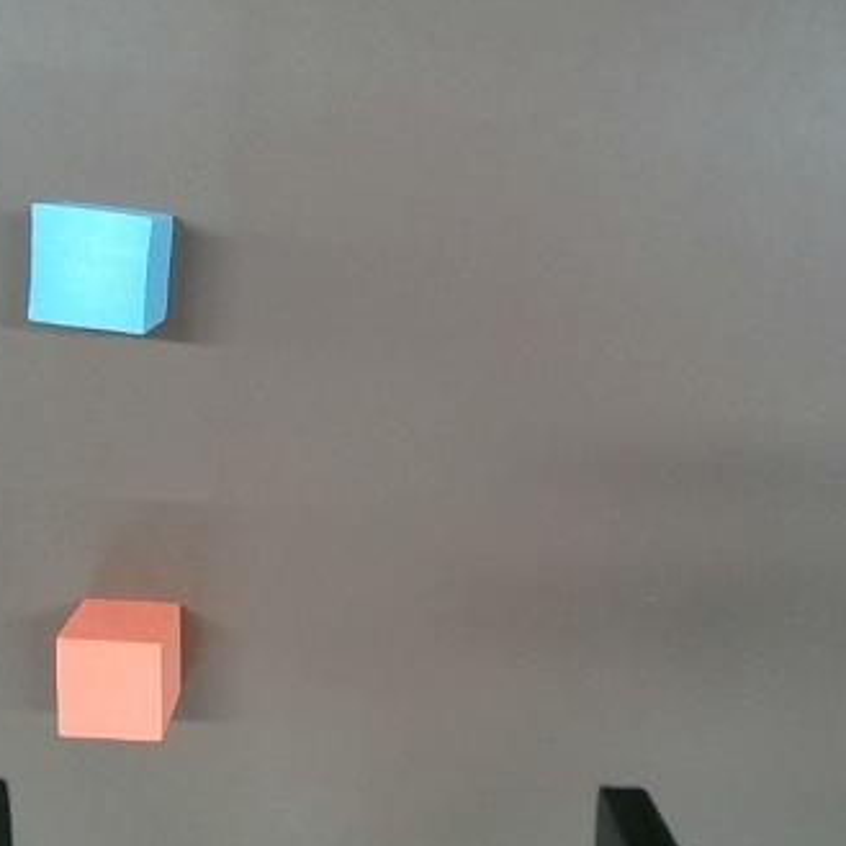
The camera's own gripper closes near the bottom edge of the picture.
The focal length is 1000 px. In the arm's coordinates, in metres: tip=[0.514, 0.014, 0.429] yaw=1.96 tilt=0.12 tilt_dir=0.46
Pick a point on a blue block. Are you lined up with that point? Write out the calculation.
Blue block: pixel (101, 271)
Spot straight below the gripper: (346, 374)
Gap right in the image ≈ -0.124 m
Gap up in the image ≈ 0.065 m
Image right, in the arm's axes = (cos(yaw), sin(yaw)) = (cos(1.96), sin(1.96)) = (-0.379, 0.925)
Image up, in the arm's axes = (-sin(yaw), cos(yaw)) = (-0.925, -0.379)
Move = gap right × image right + gap up × image up = -0.124 × (-0.379, 0.925) + 0.065 × (-0.925, -0.379) = (-0.013, -0.139) m
Goal = tip + move = (0.514, 0.014) + (-0.013, -0.139) = (0.501, -0.125) m
Distance to move = √((-0.013)² + (-0.139)²) = 0.140 m
Lined up (within 0.02 m)? 0.140 ≥ 0.02, so no
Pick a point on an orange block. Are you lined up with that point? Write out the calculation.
Orange block: pixel (122, 672)
Spot straight below the gripper: (346, 374)
Gap right in the image ≈ -0.131 m
Gap up in the image ≈ -0.161 m
Image right, in the arm's axes = (cos(yaw), sin(yaw)) = (cos(1.96), sin(1.96)) = (-0.379, 0.925)
Image up, in the arm's axes = (-sin(yaw), cos(yaw)) = (-0.925, -0.379)
Move = gap right × image right + gap up × image up = -0.131 × (-0.379, 0.925) + (-0.161) × (-0.925, -0.379) = (0.199, -0.060) m
Goal = tip + move = (0.514, 0.014) + (0.199, -0.060) = (0.713, -0.046) m
Distance to move = √(0.199² + (-0.060)²) = 0.208 m
Lined up (within 0.02 m)? 0.208 ≥ 0.02, so no
